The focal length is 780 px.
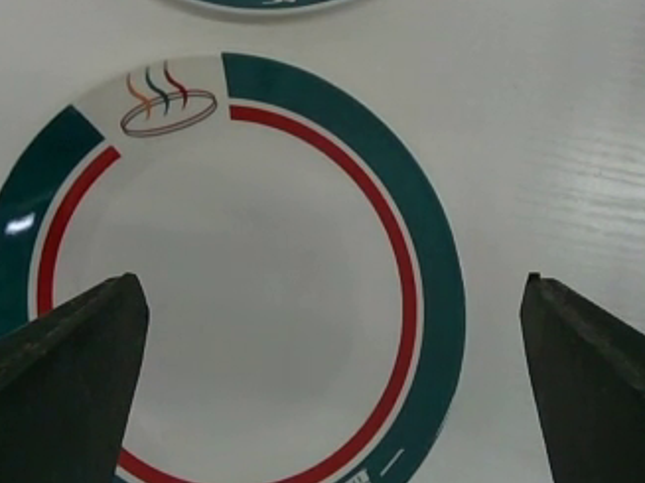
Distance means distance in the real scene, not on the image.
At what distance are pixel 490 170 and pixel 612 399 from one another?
210mm

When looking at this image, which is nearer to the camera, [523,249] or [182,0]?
[523,249]

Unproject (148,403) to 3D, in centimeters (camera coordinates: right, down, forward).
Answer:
(-7.2, 6.7, 33.2)

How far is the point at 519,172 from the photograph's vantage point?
11.63 inches

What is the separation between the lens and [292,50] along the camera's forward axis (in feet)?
1.021

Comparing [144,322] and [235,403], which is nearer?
[144,322]

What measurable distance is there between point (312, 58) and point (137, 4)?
0.262ft

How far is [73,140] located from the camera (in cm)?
33.3

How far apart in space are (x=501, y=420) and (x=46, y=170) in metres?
0.216

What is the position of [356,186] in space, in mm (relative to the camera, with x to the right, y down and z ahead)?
(14, -22, 308)

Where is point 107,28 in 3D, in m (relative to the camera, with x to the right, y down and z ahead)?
(-0.091, -0.091, 0.328)

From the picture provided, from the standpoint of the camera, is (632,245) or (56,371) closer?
(56,371)

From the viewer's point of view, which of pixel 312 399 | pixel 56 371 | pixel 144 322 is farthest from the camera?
pixel 312 399

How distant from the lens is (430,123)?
0.989 feet

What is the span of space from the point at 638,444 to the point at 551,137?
0.725 feet

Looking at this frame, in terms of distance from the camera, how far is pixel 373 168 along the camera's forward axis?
1.006ft

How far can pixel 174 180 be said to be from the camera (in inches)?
12.76

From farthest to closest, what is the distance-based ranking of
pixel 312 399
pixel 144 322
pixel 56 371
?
pixel 312 399 > pixel 144 322 > pixel 56 371

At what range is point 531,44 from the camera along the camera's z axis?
292 mm

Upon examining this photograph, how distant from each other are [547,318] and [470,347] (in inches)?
7.09

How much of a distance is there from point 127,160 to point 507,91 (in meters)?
0.159

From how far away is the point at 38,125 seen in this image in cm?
33.7

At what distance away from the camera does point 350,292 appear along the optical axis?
12.26 inches
